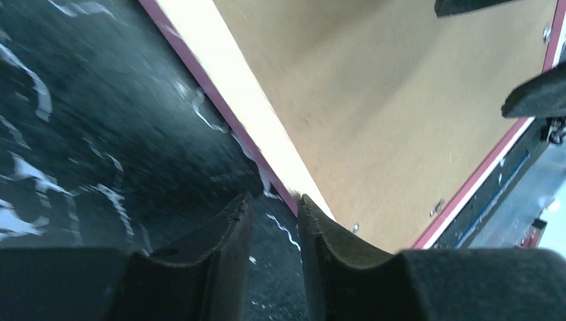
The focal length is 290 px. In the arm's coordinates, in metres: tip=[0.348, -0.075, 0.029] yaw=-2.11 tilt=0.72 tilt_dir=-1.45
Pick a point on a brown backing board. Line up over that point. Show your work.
Brown backing board: at (388, 80)
Going straight down, the gripper lands at: (260, 187)
Gap right in the image ≈ 0.090 m
Gap up in the image ≈ 0.049 m
Image right, in the arm's axes = (cos(yaw), sin(yaw)) = (cos(-2.11), sin(-2.11)) = (-0.513, -0.858)
Image up, in the arm's axes = (-sin(yaw), cos(yaw)) = (0.858, -0.513)
Move = gap right * image right + gap up * image up = 0.090 * (-0.513, -0.858) + 0.049 * (0.858, -0.513) = (-0.004, -0.102) m
New position = tip + move = (0.348, -0.075) + (-0.004, -0.102) = (0.344, -0.177) m
Length of the move = sqrt((-0.004)^2 + (-0.102)^2) = 0.102 m
Lined up to begin with (within 0.02 m)? 0.102 >= 0.02, so no
